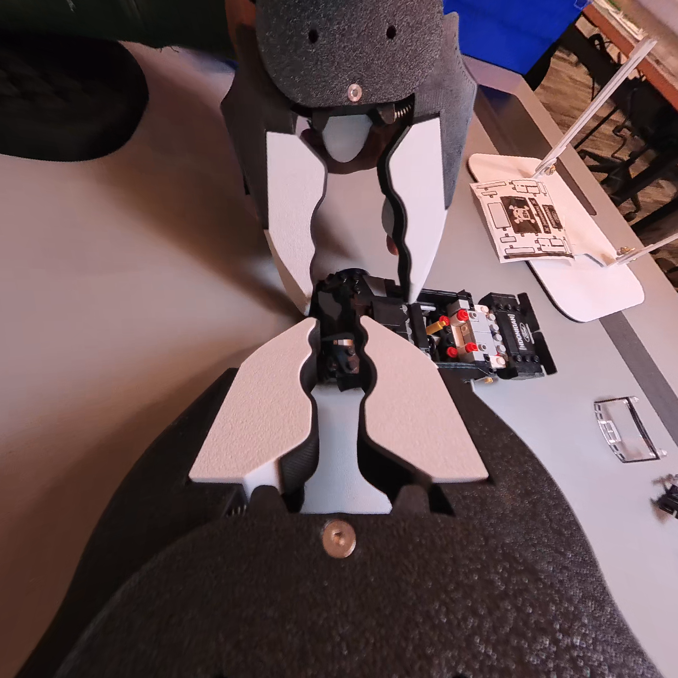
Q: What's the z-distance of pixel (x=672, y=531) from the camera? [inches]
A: 8.3
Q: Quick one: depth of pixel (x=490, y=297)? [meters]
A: 0.210
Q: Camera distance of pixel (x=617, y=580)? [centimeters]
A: 18.1
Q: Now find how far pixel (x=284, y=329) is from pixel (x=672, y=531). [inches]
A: 12.6
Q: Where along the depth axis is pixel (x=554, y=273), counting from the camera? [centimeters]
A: 29.1
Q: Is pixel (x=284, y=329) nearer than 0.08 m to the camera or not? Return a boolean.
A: false
